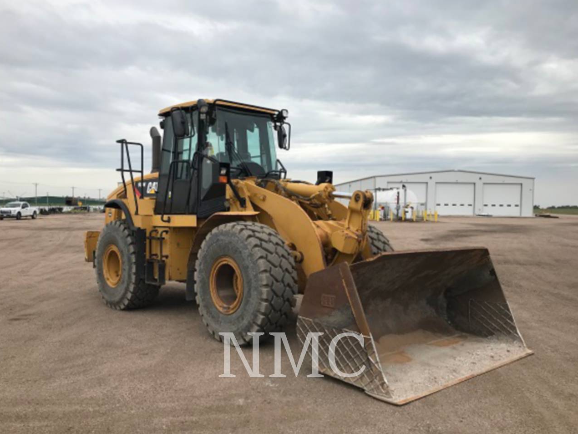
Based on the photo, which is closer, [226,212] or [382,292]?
[382,292]

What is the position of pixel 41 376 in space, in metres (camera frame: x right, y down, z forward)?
(-2.28, 1.46, 4.61)

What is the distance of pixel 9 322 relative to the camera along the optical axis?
6729mm

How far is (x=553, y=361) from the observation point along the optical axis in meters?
5.09

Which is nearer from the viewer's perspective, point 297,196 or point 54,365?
point 54,365

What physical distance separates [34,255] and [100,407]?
45.3 feet

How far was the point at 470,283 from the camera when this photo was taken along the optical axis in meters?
5.74

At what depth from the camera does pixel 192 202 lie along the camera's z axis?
6.89 m

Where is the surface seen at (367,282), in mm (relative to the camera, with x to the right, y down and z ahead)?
(763, 637, 4991)

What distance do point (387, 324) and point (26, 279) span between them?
8660mm

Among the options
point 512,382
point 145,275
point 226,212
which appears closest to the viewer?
point 512,382

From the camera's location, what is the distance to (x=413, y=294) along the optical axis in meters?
5.61

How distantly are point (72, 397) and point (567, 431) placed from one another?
3.76 metres

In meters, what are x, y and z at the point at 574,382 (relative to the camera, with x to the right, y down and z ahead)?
(2.51, 1.46, 4.51)

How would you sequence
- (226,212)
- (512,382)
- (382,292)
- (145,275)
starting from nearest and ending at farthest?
(512,382)
(382,292)
(226,212)
(145,275)

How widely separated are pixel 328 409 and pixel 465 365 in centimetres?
161

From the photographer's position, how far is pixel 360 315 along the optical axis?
424 cm

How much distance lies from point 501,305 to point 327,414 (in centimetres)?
267

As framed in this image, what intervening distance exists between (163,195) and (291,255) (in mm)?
2807

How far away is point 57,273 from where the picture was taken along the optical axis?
12.0 meters

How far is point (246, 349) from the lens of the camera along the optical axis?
5.38m

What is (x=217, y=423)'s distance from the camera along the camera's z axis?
3.65 m

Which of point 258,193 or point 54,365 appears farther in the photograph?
point 258,193
